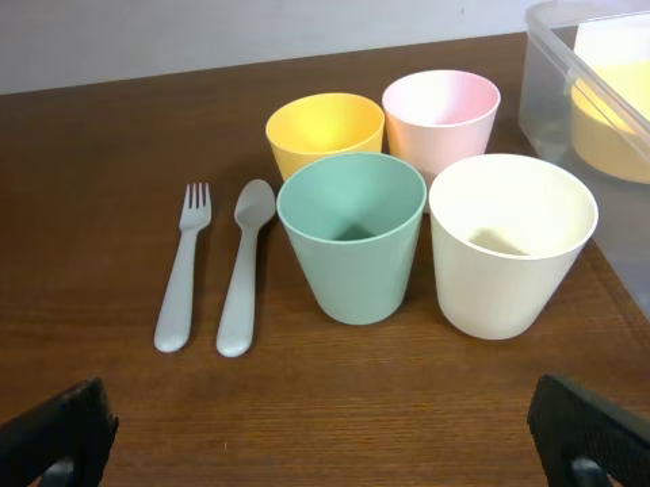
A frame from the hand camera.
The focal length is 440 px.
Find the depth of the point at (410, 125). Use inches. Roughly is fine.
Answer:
11 in.
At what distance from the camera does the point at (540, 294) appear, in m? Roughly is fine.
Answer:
0.21 m.
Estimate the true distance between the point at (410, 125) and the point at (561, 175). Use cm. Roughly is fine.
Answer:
9 cm.
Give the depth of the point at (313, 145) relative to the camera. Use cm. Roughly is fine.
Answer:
33 cm.
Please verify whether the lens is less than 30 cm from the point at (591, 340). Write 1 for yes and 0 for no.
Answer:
1
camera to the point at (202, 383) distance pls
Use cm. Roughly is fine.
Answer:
26 cm.
